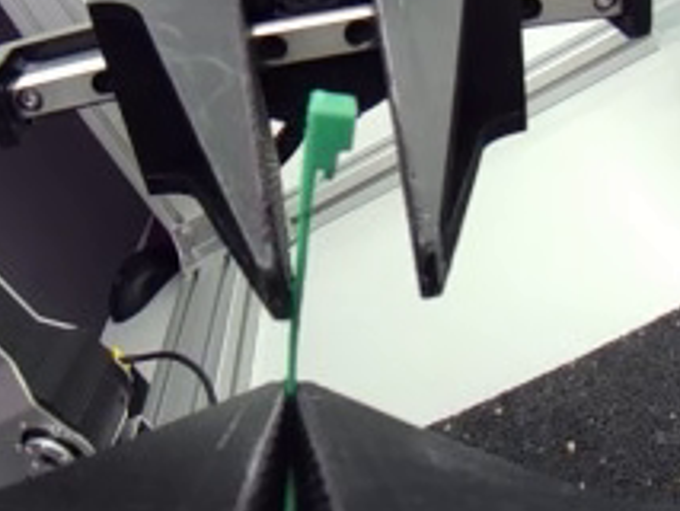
Work out how much farther the spot at pixel <659, 257> lies from the camera than the spot at pixel <183, 23> does.
a. 63.7 centimetres
b. 237.4 centimetres
c. 123.0 centimetres
d. 33.0 centimetres
-> d. 33.0 centimetres
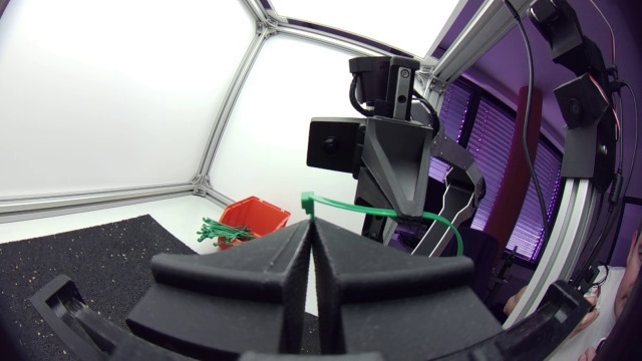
Work out how much farther the spot at pixel <495, 215> lies from the camera than the spot at pixel <341, 236> does.
a. 332.0 centimetres
b. 164.4 centimetres
c. 670.8 centimetres
d. 1355.3 centimetres
-> b. 164.4 centimetres
